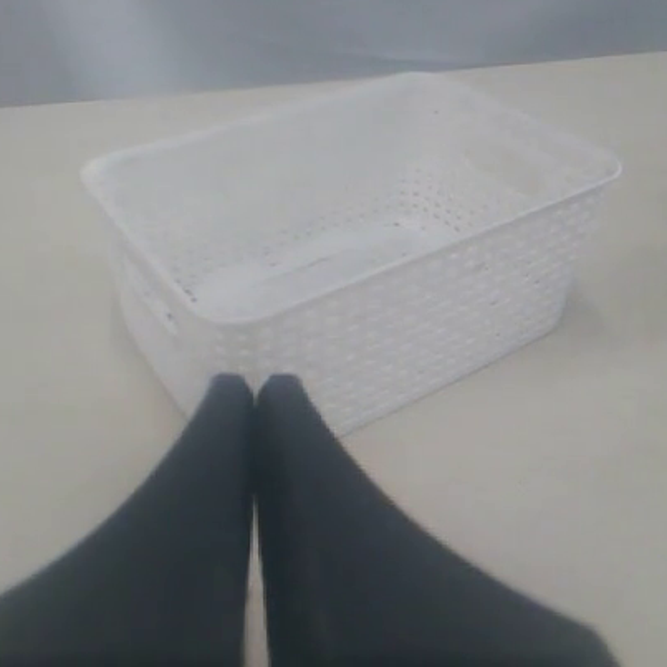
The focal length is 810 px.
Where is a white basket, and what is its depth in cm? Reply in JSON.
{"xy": [368, 240], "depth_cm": 51.1}
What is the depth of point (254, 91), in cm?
72.8
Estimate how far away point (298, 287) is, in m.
0.473
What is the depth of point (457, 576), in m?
0.067
